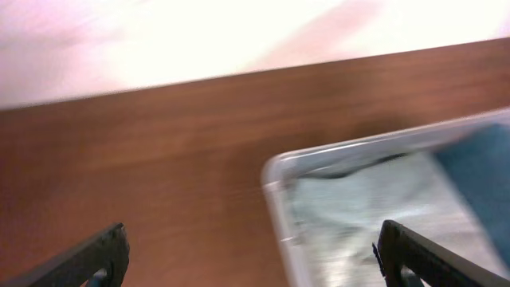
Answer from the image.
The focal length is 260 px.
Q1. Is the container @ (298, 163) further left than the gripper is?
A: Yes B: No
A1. B

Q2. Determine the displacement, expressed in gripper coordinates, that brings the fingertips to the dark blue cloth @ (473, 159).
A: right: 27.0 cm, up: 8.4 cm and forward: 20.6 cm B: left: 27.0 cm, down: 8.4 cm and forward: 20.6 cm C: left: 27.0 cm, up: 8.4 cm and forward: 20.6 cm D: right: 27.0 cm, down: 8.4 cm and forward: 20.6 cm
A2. D

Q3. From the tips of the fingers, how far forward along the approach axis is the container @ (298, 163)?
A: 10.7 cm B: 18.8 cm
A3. B

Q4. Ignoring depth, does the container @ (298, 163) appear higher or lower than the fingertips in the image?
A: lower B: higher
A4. B

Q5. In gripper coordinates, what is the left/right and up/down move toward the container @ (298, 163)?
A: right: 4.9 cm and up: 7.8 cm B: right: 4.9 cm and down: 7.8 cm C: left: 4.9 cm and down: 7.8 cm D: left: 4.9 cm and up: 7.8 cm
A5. B

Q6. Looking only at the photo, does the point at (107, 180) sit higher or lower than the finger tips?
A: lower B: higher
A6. B

